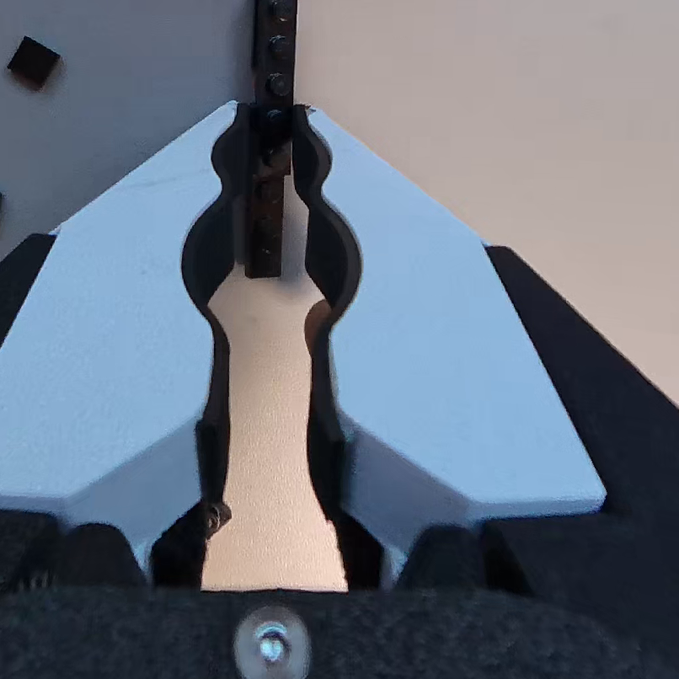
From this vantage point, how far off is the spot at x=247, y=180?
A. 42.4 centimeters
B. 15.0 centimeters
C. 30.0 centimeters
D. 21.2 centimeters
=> B. 15.0 centimeters
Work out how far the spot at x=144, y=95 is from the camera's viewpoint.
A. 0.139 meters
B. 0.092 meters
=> A. 0.139 meters
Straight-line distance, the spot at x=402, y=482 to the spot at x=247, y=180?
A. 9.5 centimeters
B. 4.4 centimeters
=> A. 9.5 centimeters
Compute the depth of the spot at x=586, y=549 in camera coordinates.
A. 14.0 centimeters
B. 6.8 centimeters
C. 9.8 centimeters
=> B. 6.8 centimeters
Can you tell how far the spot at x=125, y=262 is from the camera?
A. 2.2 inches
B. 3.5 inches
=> B. 3.5 inches
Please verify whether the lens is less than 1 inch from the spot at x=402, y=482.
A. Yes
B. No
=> B. No
